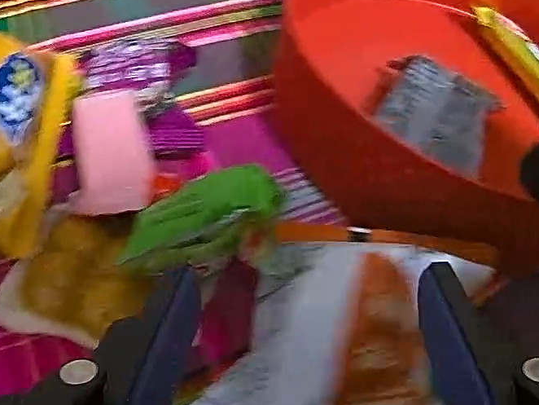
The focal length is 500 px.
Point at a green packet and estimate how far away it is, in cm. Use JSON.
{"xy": [203, 211], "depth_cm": 14.7}
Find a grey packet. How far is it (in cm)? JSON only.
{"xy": [431, 109], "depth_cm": 22.5}
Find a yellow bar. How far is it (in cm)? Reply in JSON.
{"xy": [520, 52], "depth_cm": 28.6}
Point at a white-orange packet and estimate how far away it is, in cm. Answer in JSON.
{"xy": [349, 358], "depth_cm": 12.6}
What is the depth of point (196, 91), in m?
0.252
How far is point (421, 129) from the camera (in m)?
0.221
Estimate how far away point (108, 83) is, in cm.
20.1
